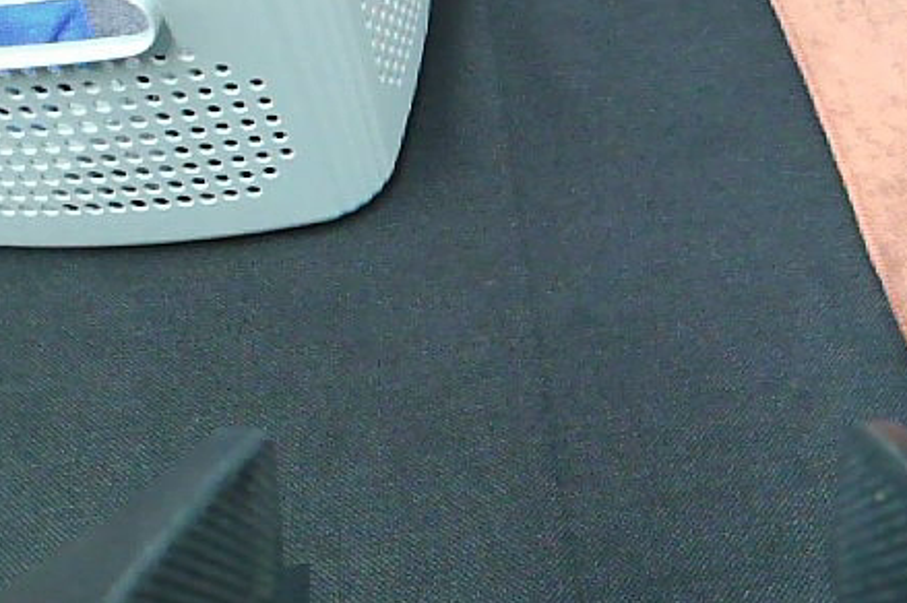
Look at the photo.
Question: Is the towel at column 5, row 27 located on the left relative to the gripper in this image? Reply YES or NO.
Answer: YES

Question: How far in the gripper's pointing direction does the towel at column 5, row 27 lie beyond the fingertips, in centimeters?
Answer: Only counting the approach direction, the towel at column 5, row 27 is forward of the fingertip plane by 36.9 centimeters.

